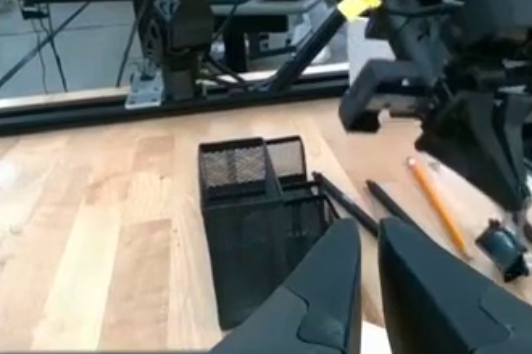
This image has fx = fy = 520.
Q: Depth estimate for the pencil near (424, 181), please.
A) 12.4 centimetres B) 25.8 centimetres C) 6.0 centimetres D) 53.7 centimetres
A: D
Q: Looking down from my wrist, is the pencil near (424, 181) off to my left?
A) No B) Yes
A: A
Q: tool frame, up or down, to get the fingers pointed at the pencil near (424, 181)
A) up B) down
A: B
